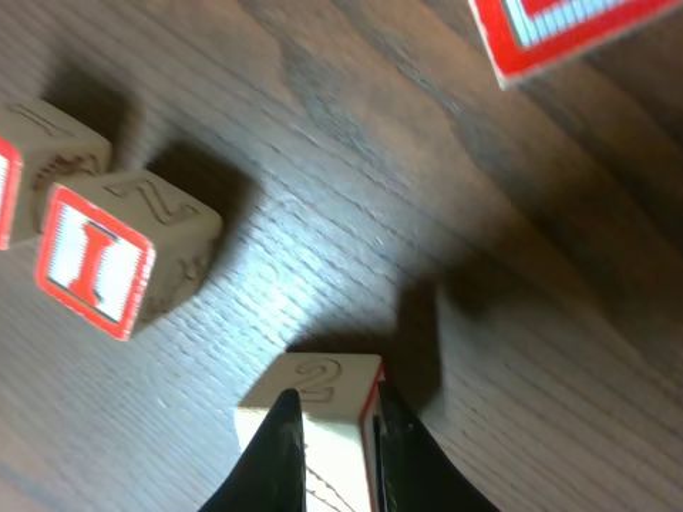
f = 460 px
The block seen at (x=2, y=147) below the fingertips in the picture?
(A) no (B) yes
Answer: (A) no
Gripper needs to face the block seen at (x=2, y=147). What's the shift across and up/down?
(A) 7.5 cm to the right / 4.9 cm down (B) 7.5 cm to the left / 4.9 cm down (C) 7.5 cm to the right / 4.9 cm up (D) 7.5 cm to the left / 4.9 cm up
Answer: (D) 7.5 cm to the left / 4.9 cm up
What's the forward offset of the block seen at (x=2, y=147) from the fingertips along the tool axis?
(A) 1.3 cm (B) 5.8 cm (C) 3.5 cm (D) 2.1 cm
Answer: (C) 3.5 cm
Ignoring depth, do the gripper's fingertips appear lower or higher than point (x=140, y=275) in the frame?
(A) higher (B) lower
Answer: (B) lower
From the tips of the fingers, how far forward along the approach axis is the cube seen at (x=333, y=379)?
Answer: 1.9 cm
